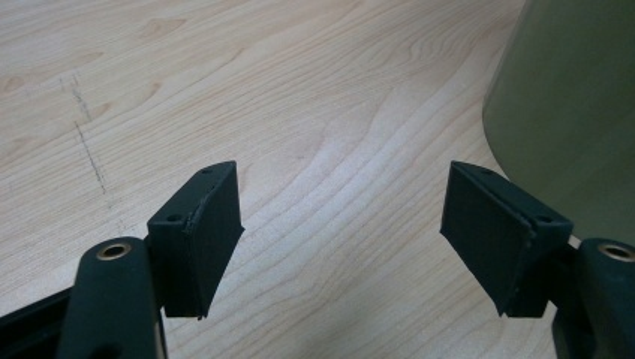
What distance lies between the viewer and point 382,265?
5.86 inches

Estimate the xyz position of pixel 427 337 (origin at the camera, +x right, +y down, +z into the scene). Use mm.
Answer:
(45, 65, 132)

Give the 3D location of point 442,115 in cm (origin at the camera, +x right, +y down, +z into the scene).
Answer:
(7.7, -4.0, 20.1)

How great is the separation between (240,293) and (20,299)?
0.095m

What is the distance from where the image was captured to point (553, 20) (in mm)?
133

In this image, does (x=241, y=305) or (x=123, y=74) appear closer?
(x=241, y=305)

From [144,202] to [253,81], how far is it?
104 millimetres

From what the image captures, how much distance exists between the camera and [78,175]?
176 millimetres

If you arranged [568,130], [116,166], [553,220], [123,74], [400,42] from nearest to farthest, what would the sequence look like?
[553,220] < [568,130] < [116,166] < [123,74] < [400,42]

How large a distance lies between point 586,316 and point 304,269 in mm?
105

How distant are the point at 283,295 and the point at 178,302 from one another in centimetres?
7.2

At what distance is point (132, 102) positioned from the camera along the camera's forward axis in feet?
0.679

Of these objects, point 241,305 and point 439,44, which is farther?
point 439,44

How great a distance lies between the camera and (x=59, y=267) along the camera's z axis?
5.85 inches

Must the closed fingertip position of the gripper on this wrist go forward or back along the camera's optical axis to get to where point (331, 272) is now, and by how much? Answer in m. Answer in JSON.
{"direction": "forward", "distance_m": 0.034}

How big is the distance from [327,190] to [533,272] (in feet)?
0.357

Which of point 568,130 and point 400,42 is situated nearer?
point 568,130

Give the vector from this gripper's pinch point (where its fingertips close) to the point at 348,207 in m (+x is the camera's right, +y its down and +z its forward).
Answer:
(0.006, 0.006, 0.052)

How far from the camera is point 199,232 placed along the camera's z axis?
75 mm

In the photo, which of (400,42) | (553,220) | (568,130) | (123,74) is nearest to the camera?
(553,220)

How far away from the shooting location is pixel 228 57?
231mm

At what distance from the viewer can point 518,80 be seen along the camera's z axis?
15.8cm

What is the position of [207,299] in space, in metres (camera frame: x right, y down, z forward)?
(-0.027, 0.030, 0.080)

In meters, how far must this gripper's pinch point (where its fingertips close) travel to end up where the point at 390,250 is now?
0.053

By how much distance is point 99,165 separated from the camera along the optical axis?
0.590 ft

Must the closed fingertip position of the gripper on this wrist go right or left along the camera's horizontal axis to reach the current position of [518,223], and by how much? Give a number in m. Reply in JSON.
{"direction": "right", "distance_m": 0.036}

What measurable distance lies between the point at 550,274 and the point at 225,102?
188mm
